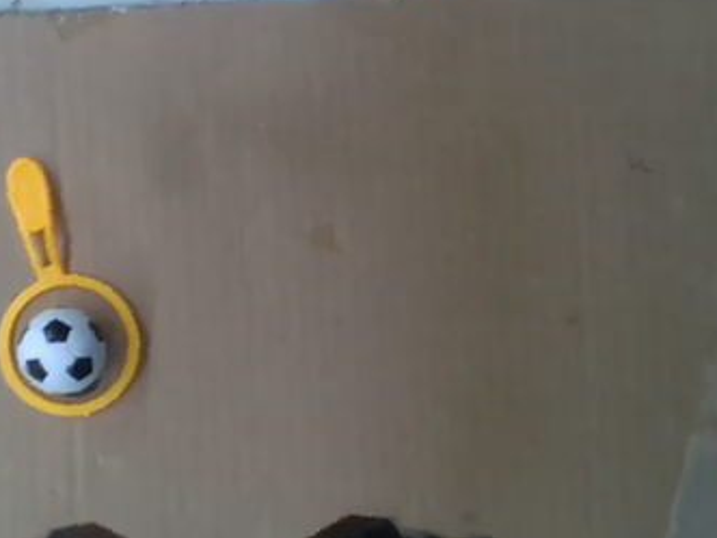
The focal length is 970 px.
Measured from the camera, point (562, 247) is 43.1 centimeters away.
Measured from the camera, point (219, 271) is 41.1 centimeters away.
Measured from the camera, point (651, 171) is 43.7 centimeters away.
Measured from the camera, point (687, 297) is 43.9 centimeters away.
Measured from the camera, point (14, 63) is 40.0 centimeters away.
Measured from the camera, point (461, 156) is 42.6 centimeters away.
